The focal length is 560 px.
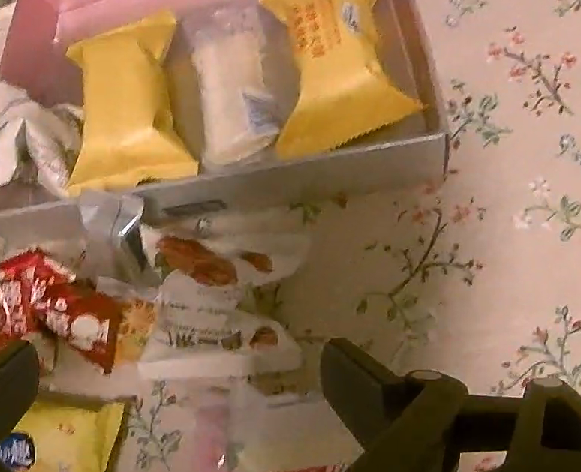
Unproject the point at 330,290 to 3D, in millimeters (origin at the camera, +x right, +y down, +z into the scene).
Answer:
(20, 26, 266)

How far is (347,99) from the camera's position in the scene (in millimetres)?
252

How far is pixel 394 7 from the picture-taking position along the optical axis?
311mm

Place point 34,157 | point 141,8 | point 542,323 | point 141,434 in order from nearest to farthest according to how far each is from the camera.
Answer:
point 542,323, point 141,434, point 34,157, point 141,8

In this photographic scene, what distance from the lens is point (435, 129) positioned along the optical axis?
9.69 inches

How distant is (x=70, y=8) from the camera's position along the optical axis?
375mm

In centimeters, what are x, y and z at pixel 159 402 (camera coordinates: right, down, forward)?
(-6.4, 8.5, 26.7)

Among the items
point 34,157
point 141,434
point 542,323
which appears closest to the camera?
point 542,323

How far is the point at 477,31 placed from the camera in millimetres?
300

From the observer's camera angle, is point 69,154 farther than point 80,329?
Yes

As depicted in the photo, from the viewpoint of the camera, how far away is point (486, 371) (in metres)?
0.238

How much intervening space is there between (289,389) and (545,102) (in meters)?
0.201

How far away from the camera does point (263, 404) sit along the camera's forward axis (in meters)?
0.257

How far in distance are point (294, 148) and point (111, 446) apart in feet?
0.553

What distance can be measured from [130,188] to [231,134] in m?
0.059

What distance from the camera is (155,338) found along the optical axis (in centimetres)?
24.6

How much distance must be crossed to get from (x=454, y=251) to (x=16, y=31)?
0.310 m

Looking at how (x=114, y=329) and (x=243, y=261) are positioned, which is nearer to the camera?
(x=243, y=261)

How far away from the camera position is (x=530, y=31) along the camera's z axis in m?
0.293

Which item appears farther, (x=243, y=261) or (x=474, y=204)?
(x=474, y=204)

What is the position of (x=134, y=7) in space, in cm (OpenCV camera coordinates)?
(-10.6, -16.3, 36.1)

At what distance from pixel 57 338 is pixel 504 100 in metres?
0.279

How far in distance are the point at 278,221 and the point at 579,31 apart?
21.6 cm
